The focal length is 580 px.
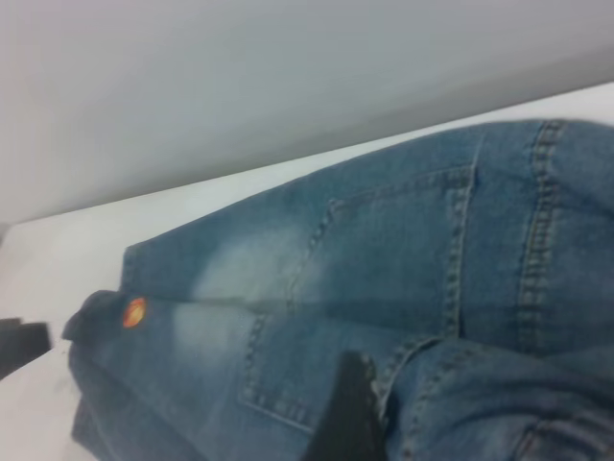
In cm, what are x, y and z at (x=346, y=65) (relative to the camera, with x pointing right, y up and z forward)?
(3.0, 11.4, 39.4)

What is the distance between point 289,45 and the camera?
0.390m

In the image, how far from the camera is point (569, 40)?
33.2cm

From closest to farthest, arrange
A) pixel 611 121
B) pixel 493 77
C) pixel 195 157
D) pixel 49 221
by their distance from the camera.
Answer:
pixel 611 121 → pixel 493 77 → pixel 195 157 → pixel 49 221

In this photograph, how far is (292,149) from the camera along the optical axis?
1.648 ft

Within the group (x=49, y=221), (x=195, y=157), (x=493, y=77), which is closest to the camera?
(x=493, y=77)

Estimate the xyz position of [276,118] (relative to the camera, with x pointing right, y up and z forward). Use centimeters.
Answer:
(-2.0, 9.3, 46.6)

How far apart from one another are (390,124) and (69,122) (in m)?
0.310

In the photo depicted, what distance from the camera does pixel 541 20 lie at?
327mm

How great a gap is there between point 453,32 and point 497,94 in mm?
56

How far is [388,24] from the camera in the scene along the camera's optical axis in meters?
0.357

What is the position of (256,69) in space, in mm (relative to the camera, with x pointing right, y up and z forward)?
(-32, 119, 418)

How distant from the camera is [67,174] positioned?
669 millimetres

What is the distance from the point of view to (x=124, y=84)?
47.5 centimetres

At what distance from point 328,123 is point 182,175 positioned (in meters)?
0.205

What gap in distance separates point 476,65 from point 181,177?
1.102 ft

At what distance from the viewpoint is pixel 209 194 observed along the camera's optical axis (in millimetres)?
510

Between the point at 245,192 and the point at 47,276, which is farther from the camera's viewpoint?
the point at 47,276

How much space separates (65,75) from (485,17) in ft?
1.088

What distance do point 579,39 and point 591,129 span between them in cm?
8.4

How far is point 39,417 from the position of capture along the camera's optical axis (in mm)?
587

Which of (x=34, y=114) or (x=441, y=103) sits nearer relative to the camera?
(x=441, y=103)

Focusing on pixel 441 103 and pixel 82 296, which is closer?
pixel 441 103
